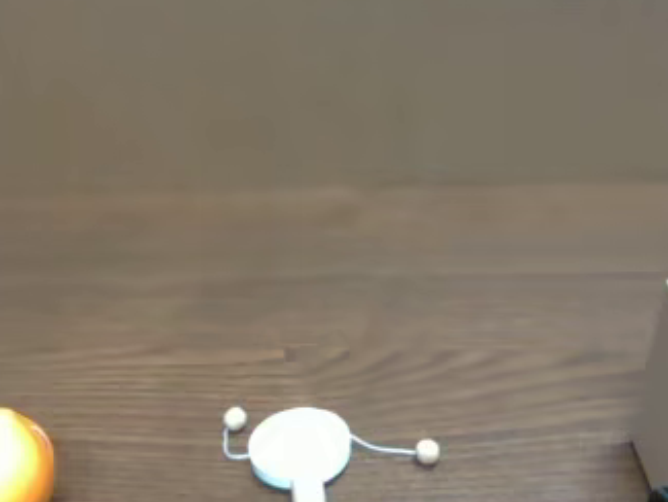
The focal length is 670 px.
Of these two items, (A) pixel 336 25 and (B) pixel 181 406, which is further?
(A) pixel 336 25

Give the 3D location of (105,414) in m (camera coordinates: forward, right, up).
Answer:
(0.362, -0.126, -0.090)

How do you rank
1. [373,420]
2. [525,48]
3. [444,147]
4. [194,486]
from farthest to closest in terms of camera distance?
1. [444,147]
2. [525,48]
3. [373,420]
4. [194,486]

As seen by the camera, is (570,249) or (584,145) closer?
(570,249)

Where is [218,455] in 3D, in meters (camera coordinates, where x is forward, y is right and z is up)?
(0.330, -0.058, -0.103)

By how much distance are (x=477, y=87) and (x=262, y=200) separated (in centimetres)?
20.6

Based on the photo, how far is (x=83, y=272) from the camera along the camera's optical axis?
1.650 ft

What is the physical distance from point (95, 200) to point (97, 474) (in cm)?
35.0

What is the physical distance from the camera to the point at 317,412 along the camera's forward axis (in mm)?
342

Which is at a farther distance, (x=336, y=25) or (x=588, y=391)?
(x=336, y=25)

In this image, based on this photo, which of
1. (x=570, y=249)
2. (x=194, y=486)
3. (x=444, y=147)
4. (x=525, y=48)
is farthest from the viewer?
(x=444, y=147)

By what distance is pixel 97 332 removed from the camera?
43.3cm

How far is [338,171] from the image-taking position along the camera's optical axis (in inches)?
23.60

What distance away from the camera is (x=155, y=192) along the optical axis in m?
0.63

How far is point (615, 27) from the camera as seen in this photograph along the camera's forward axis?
51.6 cm

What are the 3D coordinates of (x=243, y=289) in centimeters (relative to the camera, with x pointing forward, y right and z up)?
(46.7, -6.4, -2.7)

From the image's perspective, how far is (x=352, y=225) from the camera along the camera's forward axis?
0.54 metres

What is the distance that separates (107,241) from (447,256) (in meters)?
0.27

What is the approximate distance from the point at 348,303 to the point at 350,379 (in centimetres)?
7.8

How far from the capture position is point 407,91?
55.7 cm

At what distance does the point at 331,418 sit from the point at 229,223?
0.26 metres

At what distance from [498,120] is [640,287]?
0.625 ft

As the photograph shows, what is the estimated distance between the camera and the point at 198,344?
0.41 meters
